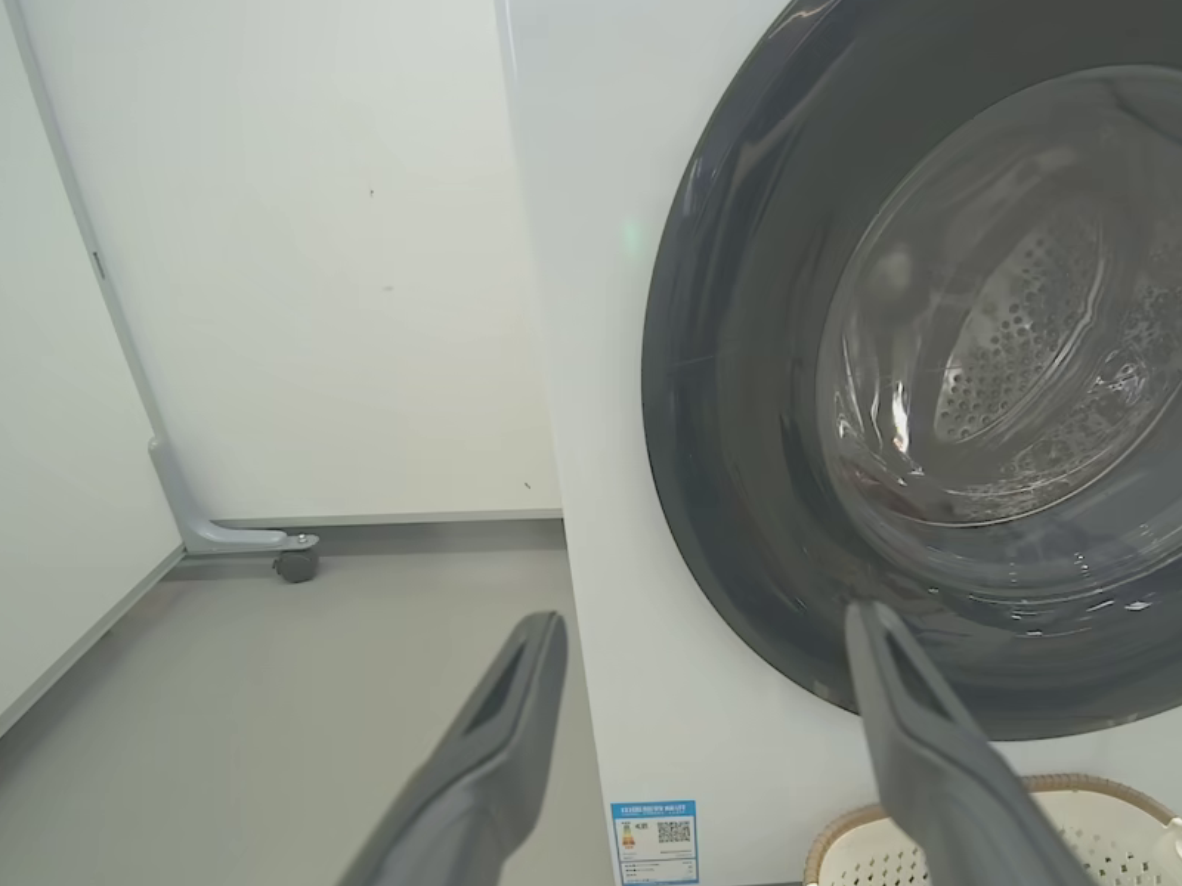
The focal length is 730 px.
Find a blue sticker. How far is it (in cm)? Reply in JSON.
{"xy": [653, 824], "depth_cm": 57.2}
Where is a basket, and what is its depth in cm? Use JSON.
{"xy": [1126, 836], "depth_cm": 55.6}
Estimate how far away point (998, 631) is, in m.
0.48
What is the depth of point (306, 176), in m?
0.86
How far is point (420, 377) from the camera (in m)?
1.00
